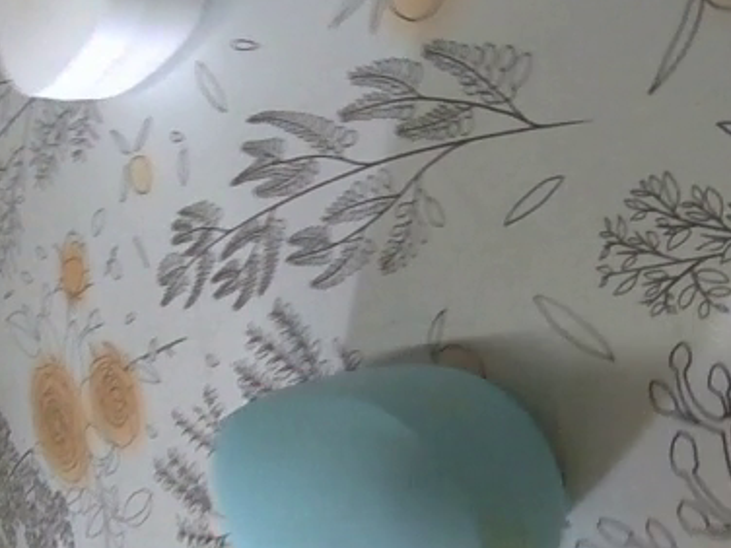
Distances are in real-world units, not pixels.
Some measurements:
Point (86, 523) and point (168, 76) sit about 5.6 inches from each other.
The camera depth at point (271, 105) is 5.7 inches.
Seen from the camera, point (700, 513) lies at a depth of 3.8 inches.
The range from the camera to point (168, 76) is 6.6 inches.
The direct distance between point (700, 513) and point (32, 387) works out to 8.4 inches.
